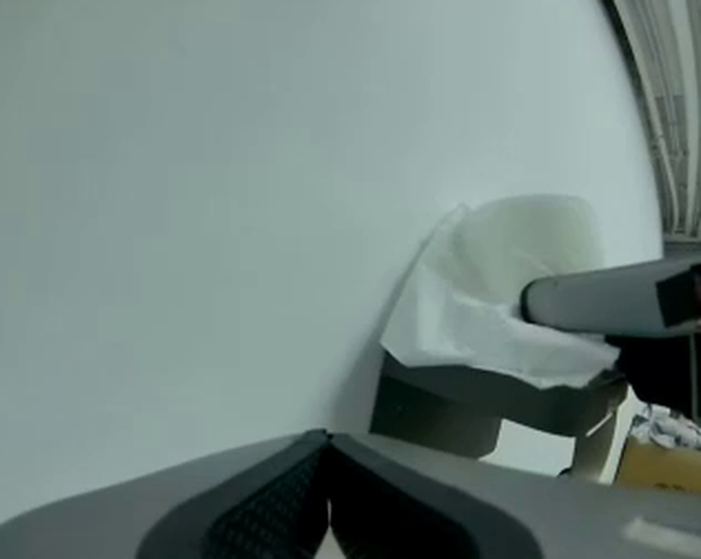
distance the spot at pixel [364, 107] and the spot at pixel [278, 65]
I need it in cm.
5.2 cm.

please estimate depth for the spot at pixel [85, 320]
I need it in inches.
3.8 in.

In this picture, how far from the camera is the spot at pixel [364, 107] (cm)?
16.6 cm.

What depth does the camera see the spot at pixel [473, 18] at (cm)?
23.7 cm.

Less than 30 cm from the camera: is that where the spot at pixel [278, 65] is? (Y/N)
Y.

